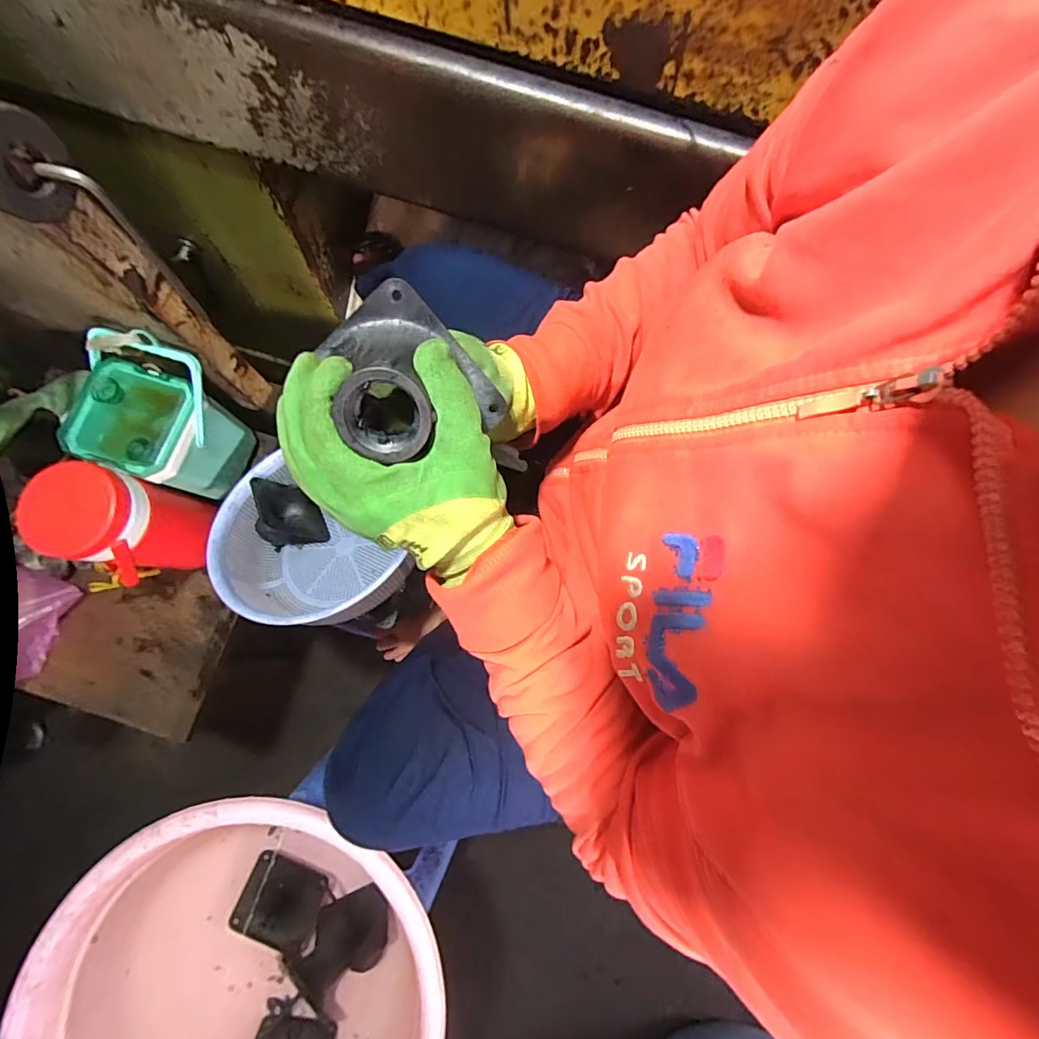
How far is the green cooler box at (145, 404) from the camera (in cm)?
61.2
